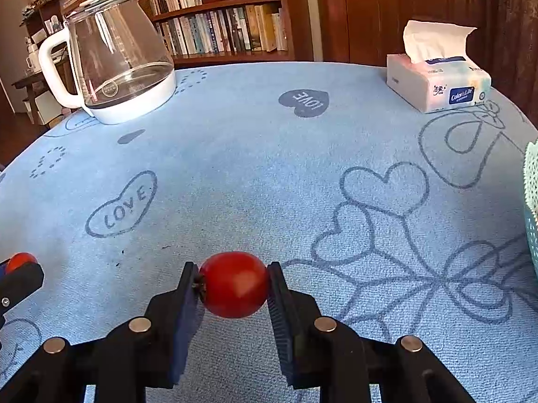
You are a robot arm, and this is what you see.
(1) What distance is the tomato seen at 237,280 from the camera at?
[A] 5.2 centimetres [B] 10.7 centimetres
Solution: B
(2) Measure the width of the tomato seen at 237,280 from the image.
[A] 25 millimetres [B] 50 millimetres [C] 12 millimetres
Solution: A
